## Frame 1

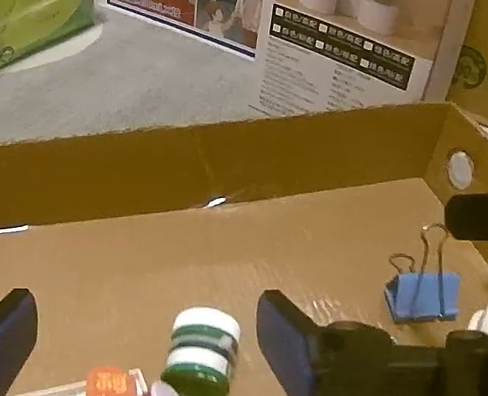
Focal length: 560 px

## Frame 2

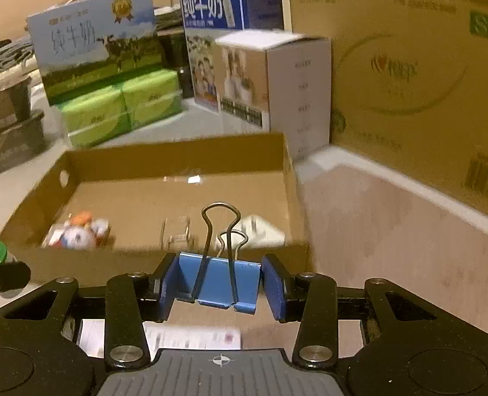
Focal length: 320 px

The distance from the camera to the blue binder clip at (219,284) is 12.6 cm.
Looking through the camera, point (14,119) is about 52.6 cm away.
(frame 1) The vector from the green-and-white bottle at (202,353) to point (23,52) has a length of 32.9 cm.
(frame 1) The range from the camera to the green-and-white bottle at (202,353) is 22.7 cm.
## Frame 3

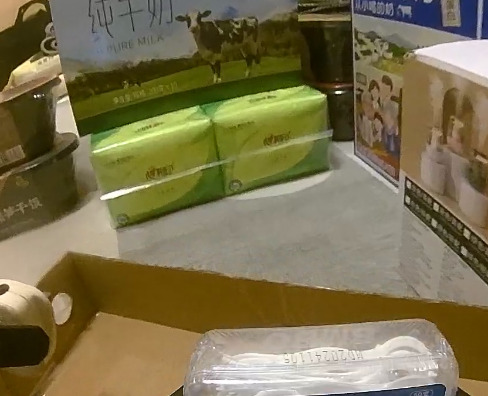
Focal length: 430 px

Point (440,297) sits 27.4 cm from the camera.
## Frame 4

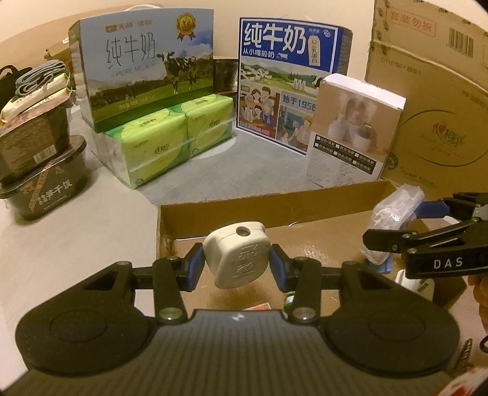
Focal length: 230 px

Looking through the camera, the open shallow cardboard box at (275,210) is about 28.0 cm away.
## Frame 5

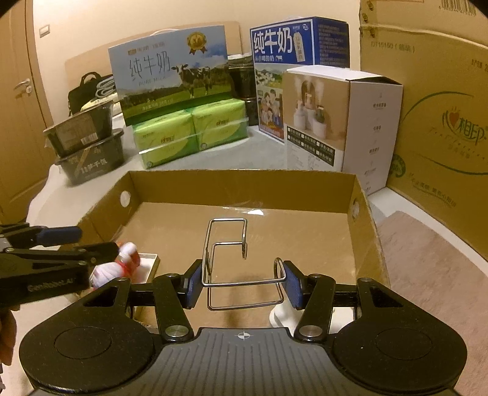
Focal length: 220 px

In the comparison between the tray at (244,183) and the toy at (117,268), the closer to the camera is the toy.
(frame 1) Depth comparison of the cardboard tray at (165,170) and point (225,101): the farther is point (225,101).
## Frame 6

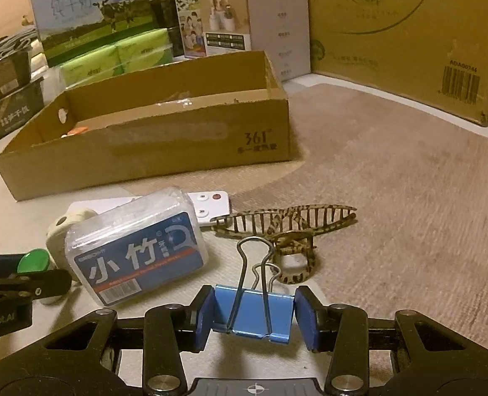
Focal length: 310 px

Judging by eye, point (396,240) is 20.6 cm from the camera.
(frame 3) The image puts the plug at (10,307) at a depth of 18.6 cm.
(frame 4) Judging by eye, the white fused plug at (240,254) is 13.2 cm from the camera.
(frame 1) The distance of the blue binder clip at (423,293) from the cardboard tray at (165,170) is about 15.6 cm.
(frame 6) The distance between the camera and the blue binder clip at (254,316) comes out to 12.2 cm.
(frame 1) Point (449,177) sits 35.9 cm from the camera.
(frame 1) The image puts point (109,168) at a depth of 28.6 cm.
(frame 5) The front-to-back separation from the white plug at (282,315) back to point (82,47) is 73.9 cm.
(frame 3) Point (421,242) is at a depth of 28.9 cm.
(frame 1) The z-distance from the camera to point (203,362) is 22.3 cm.
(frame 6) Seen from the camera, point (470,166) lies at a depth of 26.2 cm.
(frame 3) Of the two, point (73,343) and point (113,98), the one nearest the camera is point (73,343).
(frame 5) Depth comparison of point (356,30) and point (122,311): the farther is point (356,30).
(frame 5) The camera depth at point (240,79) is 52.2 cm.
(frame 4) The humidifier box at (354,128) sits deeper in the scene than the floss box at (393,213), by 13.4 cm.
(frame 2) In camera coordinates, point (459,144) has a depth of 33.7 cm.
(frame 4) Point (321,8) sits 68.9 cm from the camera.
